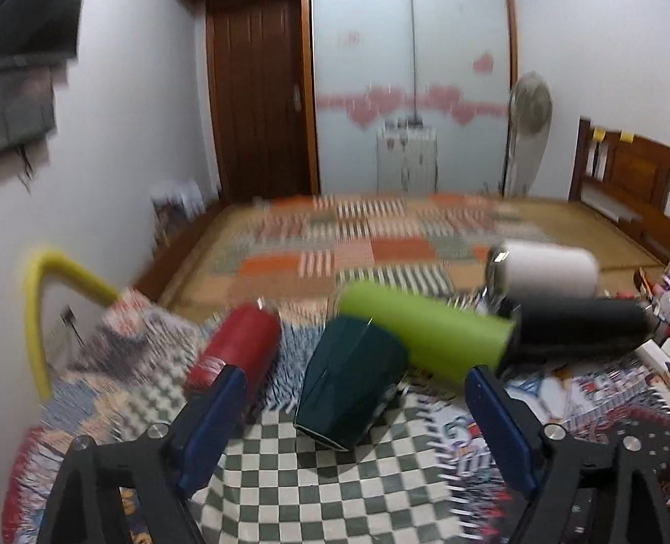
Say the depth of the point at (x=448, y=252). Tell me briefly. Roughly 867 millimeters.
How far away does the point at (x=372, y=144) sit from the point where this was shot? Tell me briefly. Roughly 2029 millimeters from the viewpoint.
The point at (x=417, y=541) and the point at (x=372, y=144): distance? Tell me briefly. About 2194 millimeters, straight-line.
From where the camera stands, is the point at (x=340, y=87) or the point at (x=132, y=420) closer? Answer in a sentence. The closer one is the point at (x=132, y=420).
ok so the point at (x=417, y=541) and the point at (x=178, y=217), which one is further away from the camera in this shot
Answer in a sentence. The point at (x=178, y=217) is deeper.
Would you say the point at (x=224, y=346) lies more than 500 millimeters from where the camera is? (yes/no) no
